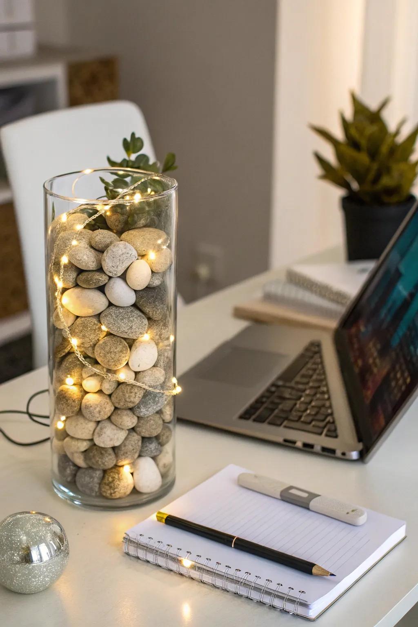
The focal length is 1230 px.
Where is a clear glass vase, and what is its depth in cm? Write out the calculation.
Location: (112, 333)
Edges: (109, 168), (114, 506)
Span in pixels = sqrt((114 - 109)**2 + (506 - 168)**2) = 338 px
Actual span ~ 28.9 cm
Depth = focal length * actual span / span in pixels = 1230 * 28.9 / 338 = 105.2 cm
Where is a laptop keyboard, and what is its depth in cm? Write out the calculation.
Location: (297, 397)
Edges: (273, 424), (323, 367)
Span in pixels = sqrt((323 - 273)**2 + (424 - 367)**2) = 76 px
Actual span ~ 7.9 cm
Depth = focal length * actual span / span in pixels = 1230 * 7.9 / 76 = 127.9 cm
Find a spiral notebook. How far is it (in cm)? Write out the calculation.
Location: (269, 532)
Edges: (130, 530), (380, 559)
Span in pixels = sqrt((380 - 130)**2 + (559 - 530)**2) = 252 px
Actual span ~ 20.7 cm
Depth = focal length * actual span / span in pixels = 1230 * 20.7 / 252 = 101.0 cm
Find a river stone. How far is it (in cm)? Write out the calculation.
Location: (145, 239)
Edges: (120, 237), (169, 241)
Span in pixels = sqrt((169 - 120)**2 + (241 - 237)**2) = 49 px
Actual span ~ 4.1 cm
Depth = focal length * actual span / span in pixels = 1230 * 4.1 / 49 = 102.9 cm
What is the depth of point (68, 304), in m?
1.032
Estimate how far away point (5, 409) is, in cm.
127.2
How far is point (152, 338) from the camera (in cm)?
104.8
